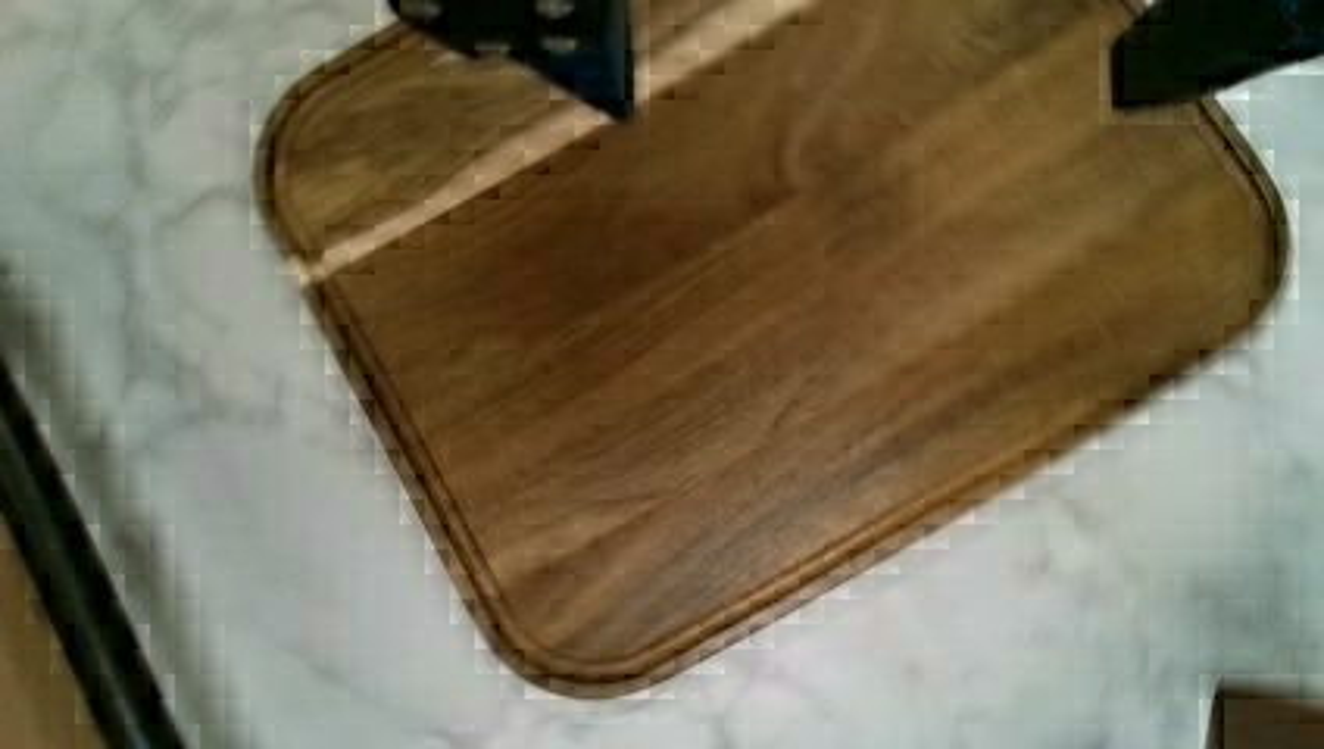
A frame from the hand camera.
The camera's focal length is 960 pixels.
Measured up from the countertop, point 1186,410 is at 0 mm.
